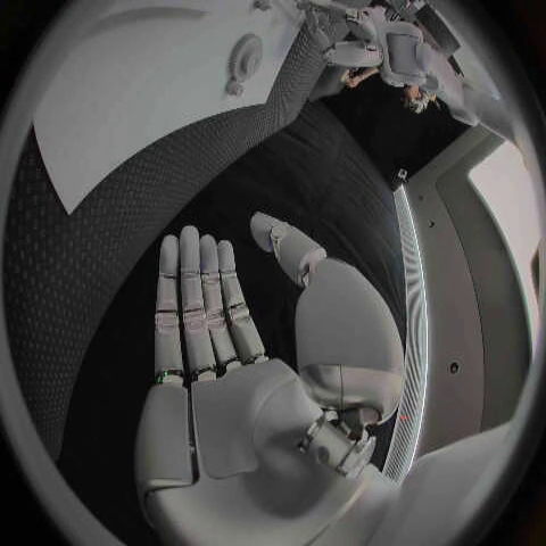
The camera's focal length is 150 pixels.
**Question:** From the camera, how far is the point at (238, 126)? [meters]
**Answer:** 0.269 meters.

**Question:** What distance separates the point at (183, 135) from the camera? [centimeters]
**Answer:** 15.8 centimeters.

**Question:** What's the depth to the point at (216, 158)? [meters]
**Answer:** 0.283 meters.

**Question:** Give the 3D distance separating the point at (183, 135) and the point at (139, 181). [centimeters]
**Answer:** 7.7 centimeters.

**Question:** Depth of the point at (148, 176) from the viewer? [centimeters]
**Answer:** 14.4 centimeters.

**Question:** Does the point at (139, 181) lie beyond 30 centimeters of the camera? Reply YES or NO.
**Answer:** NO.

